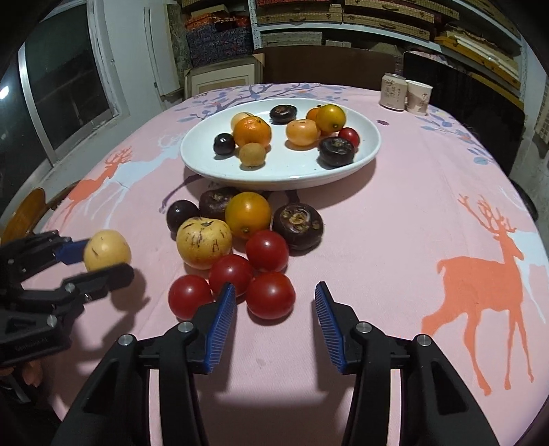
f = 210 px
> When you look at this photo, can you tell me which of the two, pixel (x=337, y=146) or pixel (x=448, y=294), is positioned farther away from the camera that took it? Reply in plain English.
The farther one is pixel (x=337, y=146).
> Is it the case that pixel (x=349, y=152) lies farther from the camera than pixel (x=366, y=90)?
No.
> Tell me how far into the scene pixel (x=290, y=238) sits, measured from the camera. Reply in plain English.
15.3 centimeters.
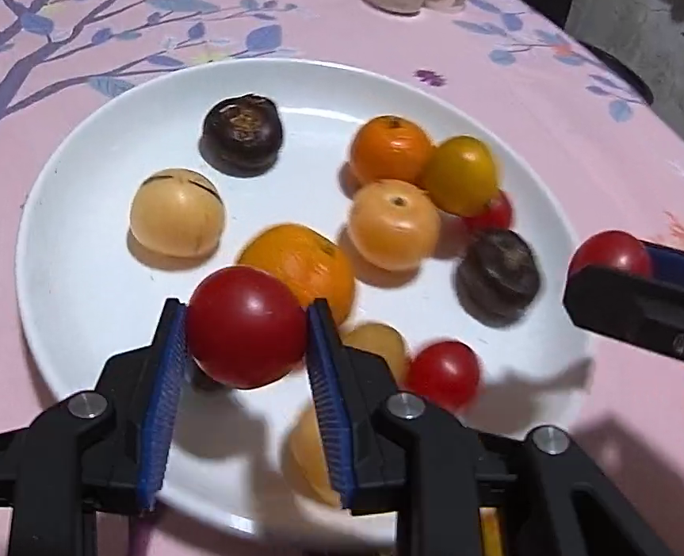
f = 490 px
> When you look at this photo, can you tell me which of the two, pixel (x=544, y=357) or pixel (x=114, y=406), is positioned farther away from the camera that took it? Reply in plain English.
The farther one is pixel (x=544, y=357).
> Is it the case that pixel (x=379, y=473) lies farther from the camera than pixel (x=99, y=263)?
No.
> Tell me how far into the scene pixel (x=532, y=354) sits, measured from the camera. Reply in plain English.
21.0 centimeters.
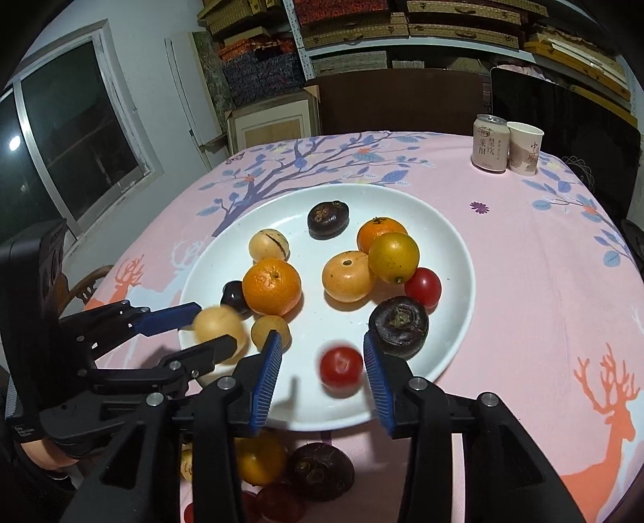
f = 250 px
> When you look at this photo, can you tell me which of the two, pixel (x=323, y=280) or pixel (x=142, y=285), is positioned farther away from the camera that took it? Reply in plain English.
The farther one is pixel (x=142, y=285).
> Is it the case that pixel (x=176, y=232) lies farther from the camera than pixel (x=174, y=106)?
No.
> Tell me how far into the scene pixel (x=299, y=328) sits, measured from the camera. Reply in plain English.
19.6 centimeters.
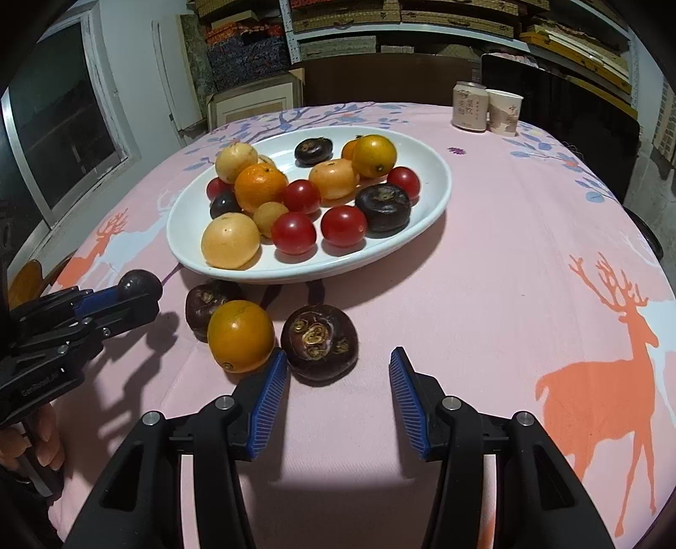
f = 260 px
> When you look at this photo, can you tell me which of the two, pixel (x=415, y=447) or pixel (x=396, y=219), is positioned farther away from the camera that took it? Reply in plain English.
The farther one is pixel (x=396, y=219).
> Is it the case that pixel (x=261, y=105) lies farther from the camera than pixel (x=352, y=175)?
Yes.
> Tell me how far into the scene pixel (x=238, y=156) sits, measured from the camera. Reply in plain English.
19.5 centimeters.
